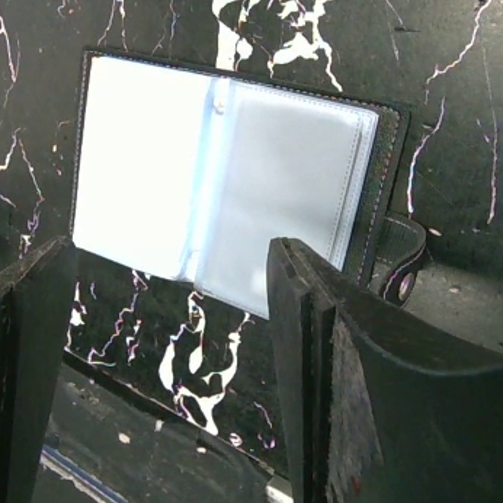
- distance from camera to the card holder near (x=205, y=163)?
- 256 mm
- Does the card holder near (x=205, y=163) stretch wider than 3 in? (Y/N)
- Y
